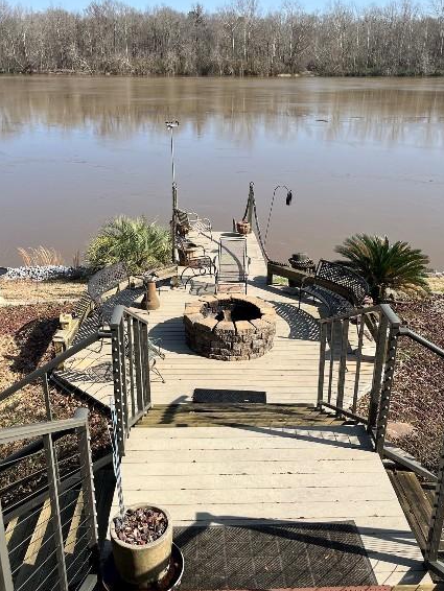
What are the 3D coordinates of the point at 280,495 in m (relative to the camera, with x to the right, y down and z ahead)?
(0.41, 1.40, 3.87)

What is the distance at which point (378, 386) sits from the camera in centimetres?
433

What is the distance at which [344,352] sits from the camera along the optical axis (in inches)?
192

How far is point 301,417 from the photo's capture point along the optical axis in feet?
16.3

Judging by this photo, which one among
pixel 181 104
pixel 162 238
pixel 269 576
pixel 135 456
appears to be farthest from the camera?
pixel 181 104

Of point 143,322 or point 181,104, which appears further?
point 181,104

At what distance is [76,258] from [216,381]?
28.5ft

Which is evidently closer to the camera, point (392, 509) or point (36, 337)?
point (392, 509)

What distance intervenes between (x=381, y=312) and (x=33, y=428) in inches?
107

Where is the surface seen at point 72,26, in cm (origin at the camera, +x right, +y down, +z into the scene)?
(-2107, -3790, 7310)

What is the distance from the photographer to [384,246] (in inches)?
399

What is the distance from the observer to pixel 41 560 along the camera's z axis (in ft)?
11.4

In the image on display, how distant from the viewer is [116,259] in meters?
12.2

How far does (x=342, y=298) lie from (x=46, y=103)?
4075cm

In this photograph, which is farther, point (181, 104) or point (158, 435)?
point (181, 104)

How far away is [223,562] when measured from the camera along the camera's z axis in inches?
130

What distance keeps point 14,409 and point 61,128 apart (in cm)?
3009

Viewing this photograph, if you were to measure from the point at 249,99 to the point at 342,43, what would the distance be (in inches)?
1495

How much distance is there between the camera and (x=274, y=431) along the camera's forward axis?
15.2 ft

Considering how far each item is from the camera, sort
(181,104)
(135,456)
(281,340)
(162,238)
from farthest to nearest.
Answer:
(181,104), (162,238), (281,340), (135,456)

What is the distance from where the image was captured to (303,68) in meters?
74.3

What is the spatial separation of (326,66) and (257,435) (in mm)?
78741

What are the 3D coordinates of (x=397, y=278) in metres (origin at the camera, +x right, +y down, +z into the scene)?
(3.30, -0.33, 9.99)
